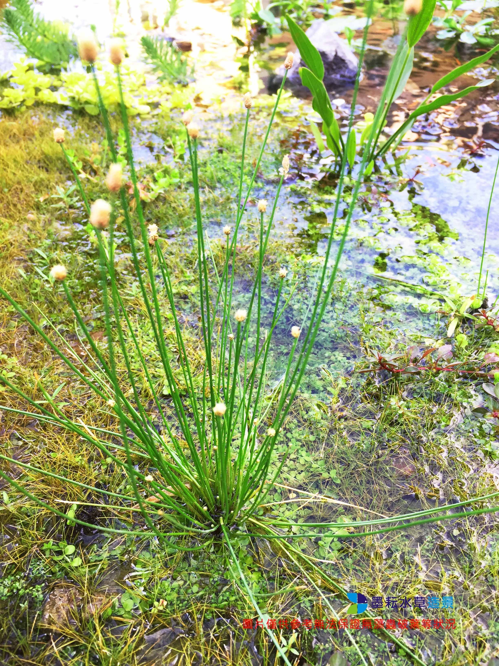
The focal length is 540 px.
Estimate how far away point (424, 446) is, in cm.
50.6
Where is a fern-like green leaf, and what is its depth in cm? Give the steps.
Position in the image: (166, 60)
Endpoints: (141, 37), (188, 80)
Span in the image = √((188 - 141)² + (80 - 37)²) = 64 px
Actual span ≈ 11.0 cm
Depth = focal length · actual span / span in the image = 540 · 11.0 / 64 = 92.8 cm
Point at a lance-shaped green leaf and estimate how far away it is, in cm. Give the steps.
Position in the image: (448, 98)
Endpoints: (406, 121), (493, 78)
Span in the image = √((493 - 406)² + (121 - 78)²) = 97 px
Actual span ≈ 11.9 cm
Depth = focal length · actual span / span in the image = 540 · 11.9 / 97 = 66.2 cm
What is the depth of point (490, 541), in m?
0.46
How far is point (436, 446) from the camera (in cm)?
50.5
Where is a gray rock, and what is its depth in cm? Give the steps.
Position in the image: (329, 54)
Endpoints: (297, 50), (358, 62)
Span in the image = √((358 - 297)² + (62 - 50)²) = 62 px
Actual span ≈ 11.1 cm
Depth = focal length · actual span / span in the image = 540 · 11.1 / 62 = 96.7 cm
